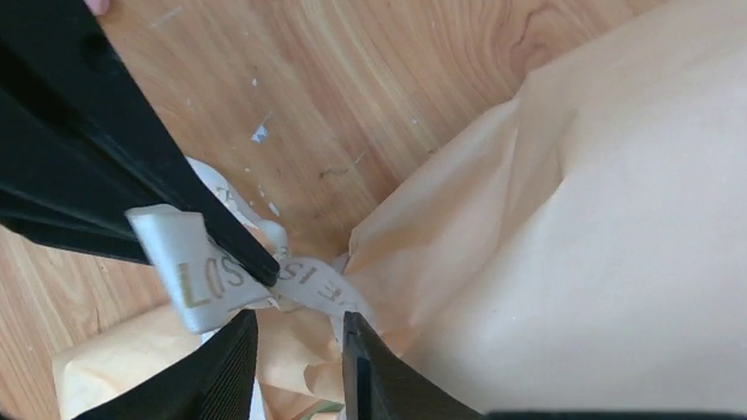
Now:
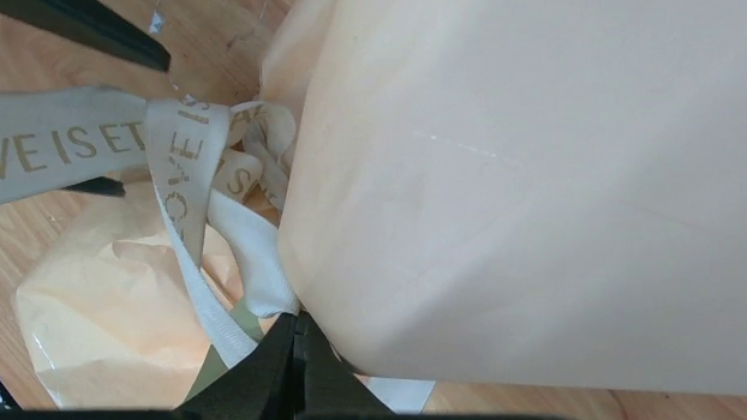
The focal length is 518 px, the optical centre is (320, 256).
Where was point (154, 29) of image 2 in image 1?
[256, 138]
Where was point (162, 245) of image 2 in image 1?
hidden
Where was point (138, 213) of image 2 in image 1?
hidden
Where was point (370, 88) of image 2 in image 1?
[505, 332]
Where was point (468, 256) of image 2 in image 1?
out of view
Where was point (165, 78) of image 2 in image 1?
[253, 180]
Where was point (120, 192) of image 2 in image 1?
hidden
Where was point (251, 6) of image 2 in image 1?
[350, 150]
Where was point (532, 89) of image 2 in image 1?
[631, 380]
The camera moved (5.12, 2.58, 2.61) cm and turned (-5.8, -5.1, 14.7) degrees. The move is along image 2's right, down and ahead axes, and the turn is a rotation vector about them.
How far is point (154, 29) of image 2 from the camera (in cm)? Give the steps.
Same point in image 1: (256, 138)
Lens distortion: small
With the camera's turn undone = (256, 138) rotated by (5.8, 5.1, -14.7) degrees = (266, 98)
Parallax in x = 266 - 154 = 112 px
Pixels from centre = 266 - 320 = -54 px
Depth = (focal length × move right - pixels from centre × move ahead) / parallax = (518 × 5.12 - (-54) × 2.61) / 112 = (2652.16 - (-140.94)) / 112 = 2793.1 / 112 = 24.9 cm
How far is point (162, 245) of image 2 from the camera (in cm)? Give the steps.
Same point in image 1: hidden, so can't triangulate
Estimated depth ≈ 19.2 cm
